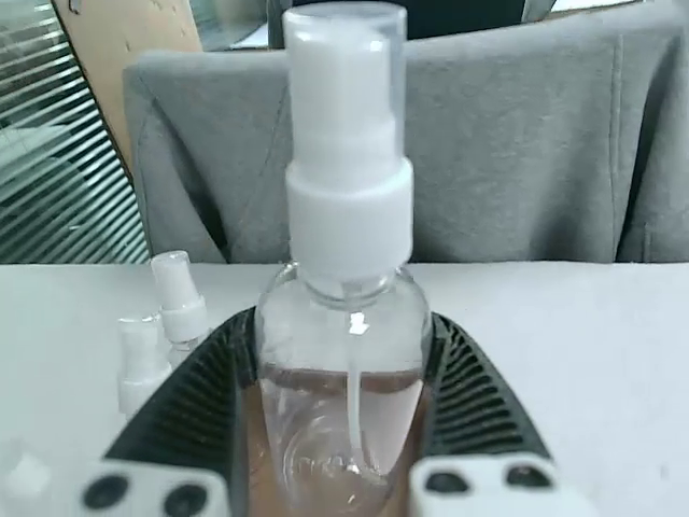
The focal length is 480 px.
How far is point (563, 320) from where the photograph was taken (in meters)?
0.35

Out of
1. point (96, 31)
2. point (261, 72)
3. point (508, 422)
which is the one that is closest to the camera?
point (508, 422)

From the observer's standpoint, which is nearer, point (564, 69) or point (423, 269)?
point (564, 69)

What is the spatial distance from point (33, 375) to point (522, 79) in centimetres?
43.3

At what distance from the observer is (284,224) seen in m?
0.44

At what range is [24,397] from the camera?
37.5 cm

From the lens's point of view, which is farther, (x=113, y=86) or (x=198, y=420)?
(x=113, y=86)

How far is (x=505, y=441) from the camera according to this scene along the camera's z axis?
8.3 centimetres

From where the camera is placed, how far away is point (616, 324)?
34.1cm

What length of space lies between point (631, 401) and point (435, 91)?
0.759ft

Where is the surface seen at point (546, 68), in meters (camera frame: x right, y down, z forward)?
(0.124, -0.124, 0.316)

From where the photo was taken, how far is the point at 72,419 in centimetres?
35.0

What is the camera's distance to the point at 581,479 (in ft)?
0.85

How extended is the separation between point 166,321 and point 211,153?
0.23 meters

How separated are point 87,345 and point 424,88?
34.4cm

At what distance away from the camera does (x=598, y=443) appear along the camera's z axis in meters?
0.27

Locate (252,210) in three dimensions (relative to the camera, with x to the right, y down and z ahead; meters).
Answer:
(-0.093, -0.044, 0.440)

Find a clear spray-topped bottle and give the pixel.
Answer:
[345,322]
